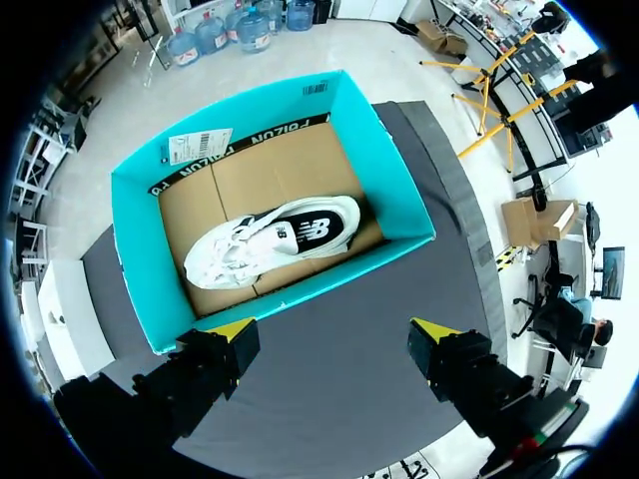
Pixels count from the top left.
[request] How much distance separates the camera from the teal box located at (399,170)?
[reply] Looking through the camera, the teal box located at (399,170) is about 24.8 cm away.
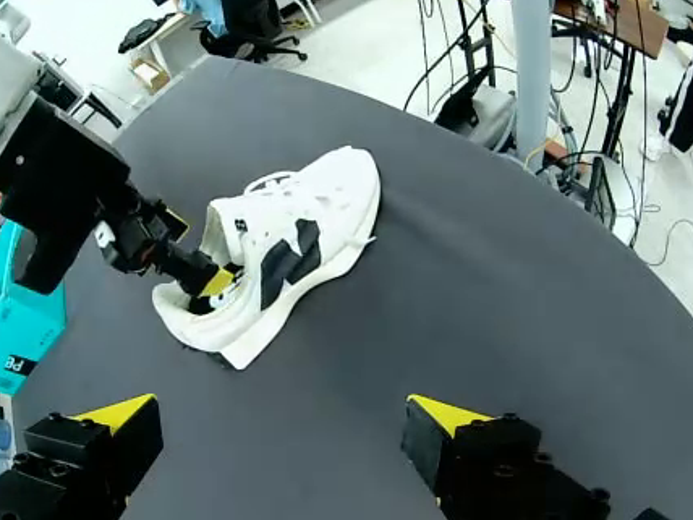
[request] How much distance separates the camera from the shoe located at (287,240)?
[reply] Looking through the camera, the shoe located at (287,240) is about 32.4 cm away.
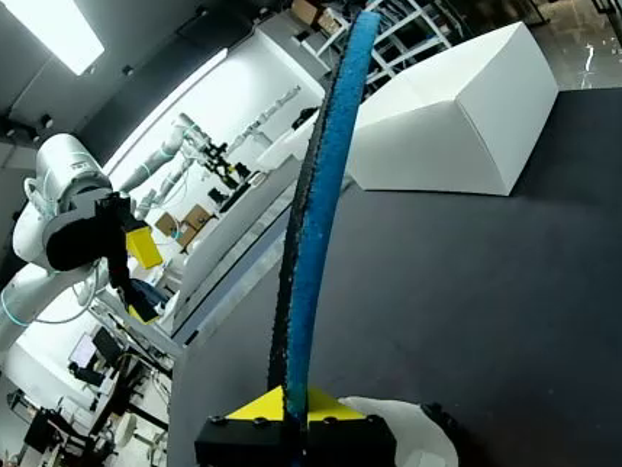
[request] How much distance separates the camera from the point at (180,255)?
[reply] Looking through the camera, the point at (180,255) is about 409.0 cm away.
